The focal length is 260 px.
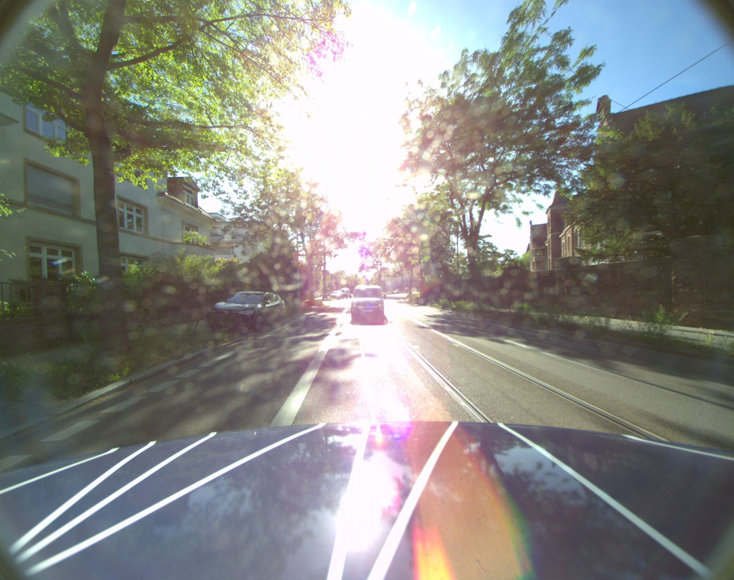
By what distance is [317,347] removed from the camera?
7.88 metres

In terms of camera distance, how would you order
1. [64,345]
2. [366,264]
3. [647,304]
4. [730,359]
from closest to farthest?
[730,359], [64,345], [647,304], [366,264]

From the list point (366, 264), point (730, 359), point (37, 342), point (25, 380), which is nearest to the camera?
point (25, 380)

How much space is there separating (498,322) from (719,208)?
9086 mm

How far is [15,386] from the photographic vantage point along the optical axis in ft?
13.1

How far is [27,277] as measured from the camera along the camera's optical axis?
34.2ft

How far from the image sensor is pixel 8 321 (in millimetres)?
6182

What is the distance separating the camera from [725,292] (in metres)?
7.24

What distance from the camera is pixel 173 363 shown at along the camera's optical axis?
5.93 meters

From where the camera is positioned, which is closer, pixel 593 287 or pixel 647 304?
pixel 647 304

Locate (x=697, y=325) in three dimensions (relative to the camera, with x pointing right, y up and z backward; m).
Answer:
(9.96, -0.98, -7.80)

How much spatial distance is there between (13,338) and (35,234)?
25.7 feet

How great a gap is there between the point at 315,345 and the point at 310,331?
291 centimetres

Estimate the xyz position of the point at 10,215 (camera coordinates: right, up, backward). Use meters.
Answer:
(-13.67, 2.97, -9.85)

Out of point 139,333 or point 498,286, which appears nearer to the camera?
point 139,333

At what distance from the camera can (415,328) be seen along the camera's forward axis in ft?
36.1

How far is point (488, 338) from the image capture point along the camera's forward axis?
8697mm

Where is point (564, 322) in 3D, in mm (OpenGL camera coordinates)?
(6616, -986, -8705)

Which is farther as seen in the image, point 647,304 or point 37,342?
point 647,304

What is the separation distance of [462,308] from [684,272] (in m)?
9.74

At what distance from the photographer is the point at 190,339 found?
792 centimetres

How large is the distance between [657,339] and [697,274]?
3795 millimetres

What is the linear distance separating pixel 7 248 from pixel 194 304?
6.48m
